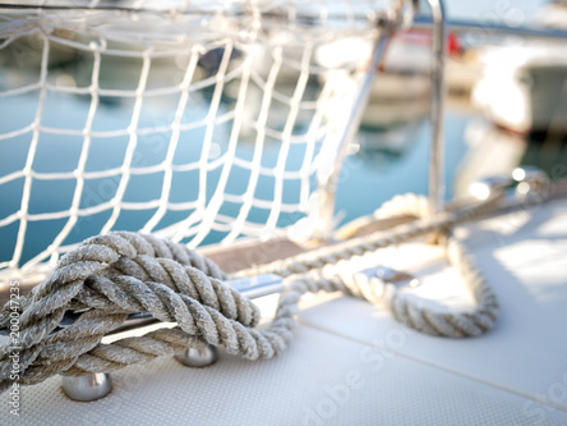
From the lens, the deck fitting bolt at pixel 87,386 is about 54.1 centimeters away.
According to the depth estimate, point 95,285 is 53.7 centimeters from the camera.
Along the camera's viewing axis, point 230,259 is 63.5 centimeters out.
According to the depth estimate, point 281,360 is 56.5 centimeters from the camera.
